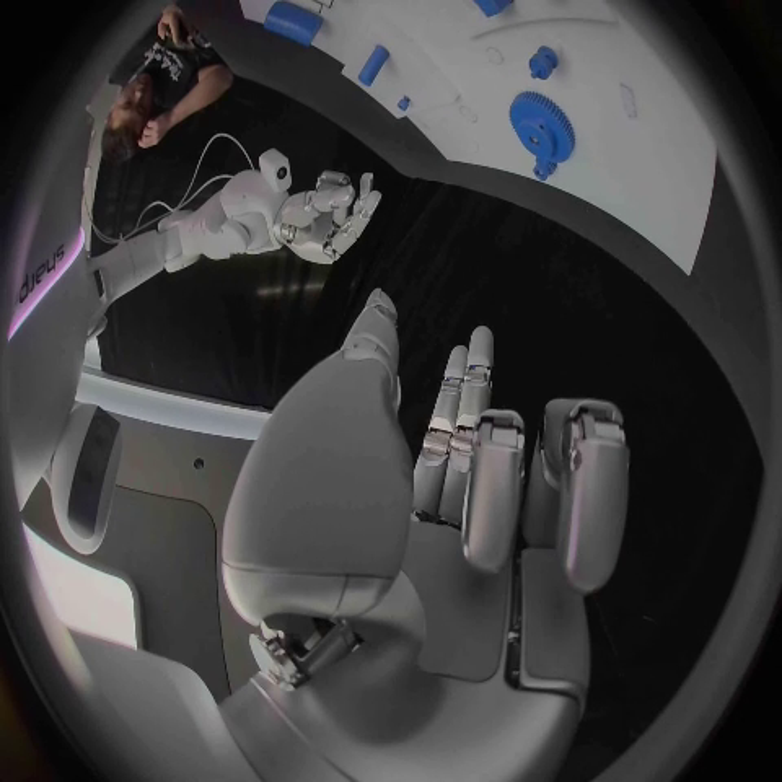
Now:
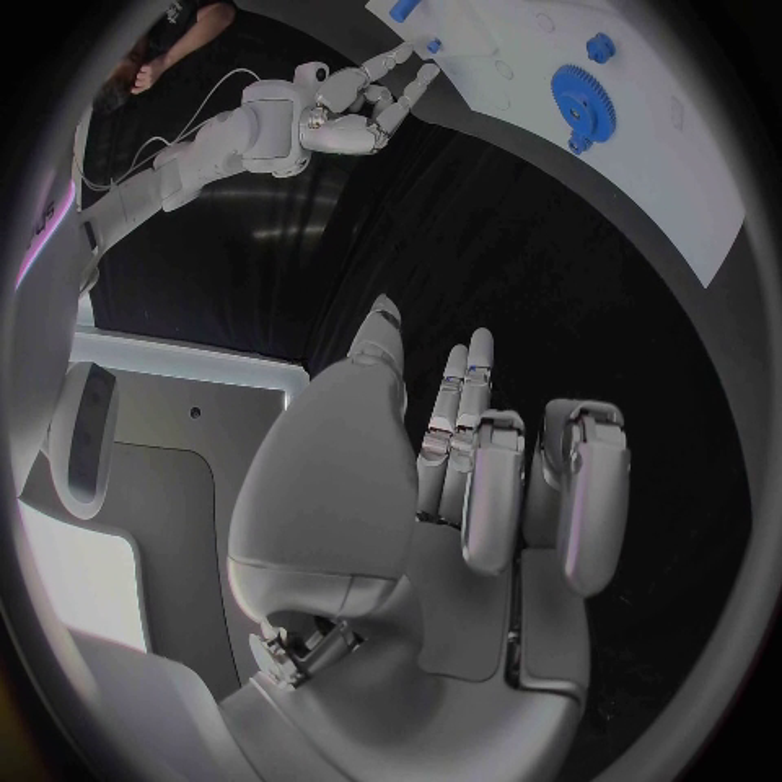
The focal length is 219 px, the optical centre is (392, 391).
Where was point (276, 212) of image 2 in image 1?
[276, 271]
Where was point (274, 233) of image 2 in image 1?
[276, 291]
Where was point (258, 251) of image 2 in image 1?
[261, 307]
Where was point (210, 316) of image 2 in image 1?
[215, 370]
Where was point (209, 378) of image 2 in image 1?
[213, 431]
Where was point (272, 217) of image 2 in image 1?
[273, 276]
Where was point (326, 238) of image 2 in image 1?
[325, 292]
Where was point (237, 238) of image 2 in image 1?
[240, 295]
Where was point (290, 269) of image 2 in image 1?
[292, 325]
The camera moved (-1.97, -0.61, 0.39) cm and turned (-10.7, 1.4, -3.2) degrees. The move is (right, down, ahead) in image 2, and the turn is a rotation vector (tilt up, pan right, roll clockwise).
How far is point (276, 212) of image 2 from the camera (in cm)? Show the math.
In image 1: (276, 271)
Lens distortion: too large to triangulate
Estimated depth ~ 96.8 cm
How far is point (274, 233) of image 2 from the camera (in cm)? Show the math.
In image 1: (276, 291)
Lens distortion: too large to triangulate
Estimated depth ~ 104.0 cm
